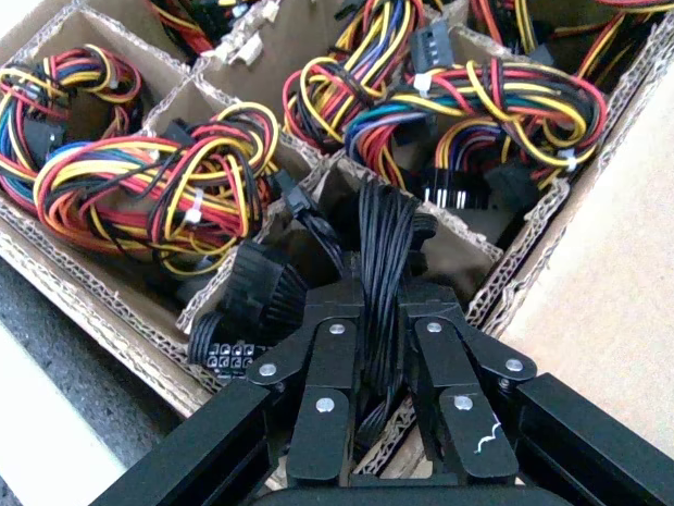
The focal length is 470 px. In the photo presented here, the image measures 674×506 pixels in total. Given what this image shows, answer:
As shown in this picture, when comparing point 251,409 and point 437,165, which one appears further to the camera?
point 437,165

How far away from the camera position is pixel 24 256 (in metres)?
0.181

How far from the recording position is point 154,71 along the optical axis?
0.242 m

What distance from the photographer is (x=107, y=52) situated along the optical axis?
0.796 ft

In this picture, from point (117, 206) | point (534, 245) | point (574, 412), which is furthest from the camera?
point (117, 206)

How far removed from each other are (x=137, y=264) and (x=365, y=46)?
15.6 cm

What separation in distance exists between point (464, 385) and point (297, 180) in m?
0.129

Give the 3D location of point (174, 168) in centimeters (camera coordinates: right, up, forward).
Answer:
(-5.6, 2.9, 16.4)

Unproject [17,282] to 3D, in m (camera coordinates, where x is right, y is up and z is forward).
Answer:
(-0.154, -0.014, 0.228)

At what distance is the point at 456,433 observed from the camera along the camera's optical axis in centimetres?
8.6

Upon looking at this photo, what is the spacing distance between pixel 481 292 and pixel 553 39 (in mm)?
180

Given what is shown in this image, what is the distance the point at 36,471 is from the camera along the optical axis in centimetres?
15.4

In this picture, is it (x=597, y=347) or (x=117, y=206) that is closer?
(x=597, y=347)

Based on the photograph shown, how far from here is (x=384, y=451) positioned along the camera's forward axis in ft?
0.502

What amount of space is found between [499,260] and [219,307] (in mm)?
105

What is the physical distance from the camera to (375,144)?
0.617ft

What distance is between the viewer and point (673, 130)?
0.591ft

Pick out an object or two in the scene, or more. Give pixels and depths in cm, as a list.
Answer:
- black connector (245,322): 16.6 cm
